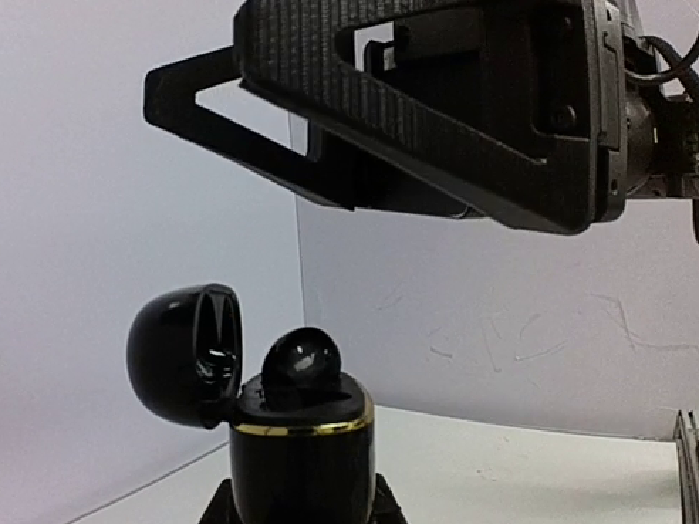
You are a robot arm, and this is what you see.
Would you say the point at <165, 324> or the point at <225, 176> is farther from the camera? the point at <225, 176>
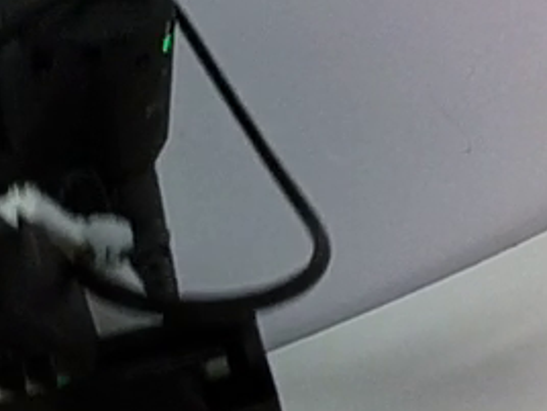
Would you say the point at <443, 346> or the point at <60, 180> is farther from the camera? the point at <443, 346>
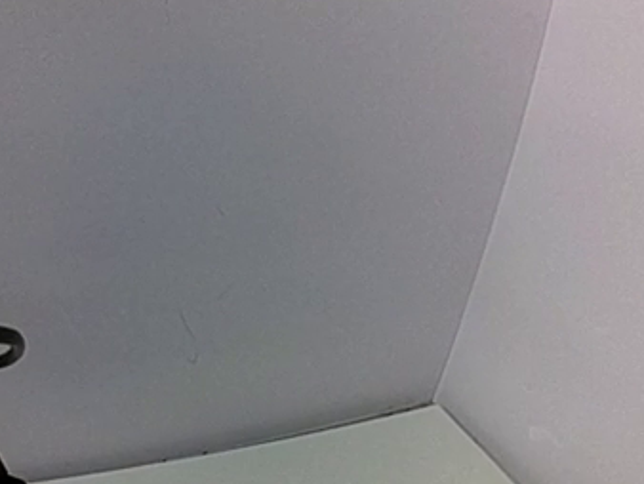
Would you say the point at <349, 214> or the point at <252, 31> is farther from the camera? the point at <349, 214>
